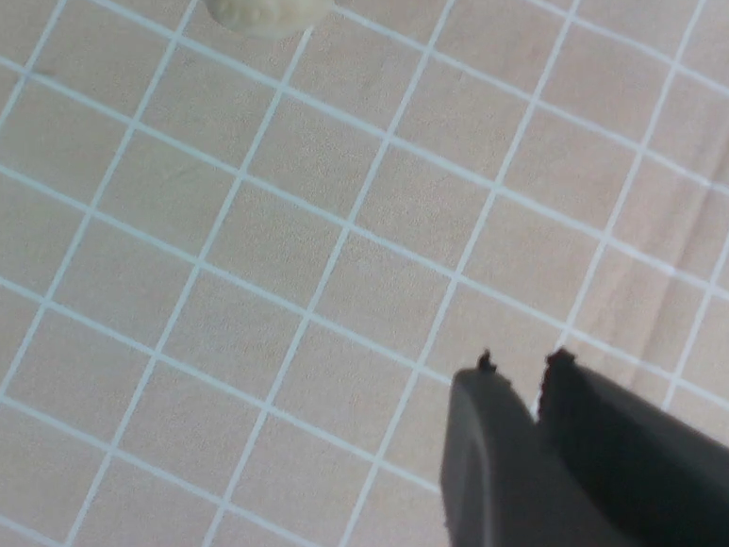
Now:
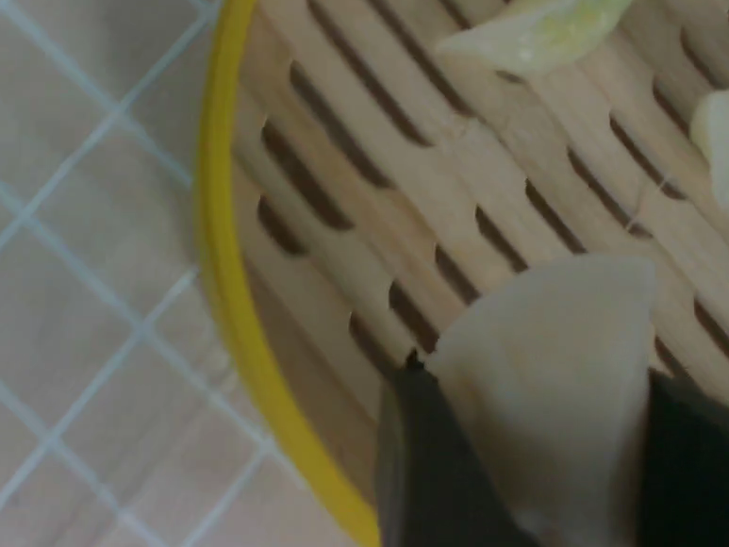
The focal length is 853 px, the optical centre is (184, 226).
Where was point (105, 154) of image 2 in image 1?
out of view
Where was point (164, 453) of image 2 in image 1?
out of view
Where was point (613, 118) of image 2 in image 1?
out of view
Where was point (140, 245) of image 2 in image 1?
out of view
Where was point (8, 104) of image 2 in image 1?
out of view
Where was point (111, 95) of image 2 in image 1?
out of view
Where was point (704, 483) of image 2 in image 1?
on the gripper
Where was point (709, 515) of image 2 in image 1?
on the gripper
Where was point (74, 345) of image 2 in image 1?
out of view
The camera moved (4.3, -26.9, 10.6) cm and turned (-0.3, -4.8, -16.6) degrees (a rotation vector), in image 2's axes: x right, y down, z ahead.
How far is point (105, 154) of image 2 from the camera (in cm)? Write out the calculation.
Same point in image 1: out of view, so can't triangulate
Depth ≈ 26.2 cm
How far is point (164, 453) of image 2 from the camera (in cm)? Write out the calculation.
Same point in image 1: out of view, so can't triangulate
Depth ≈ 25.3 cm
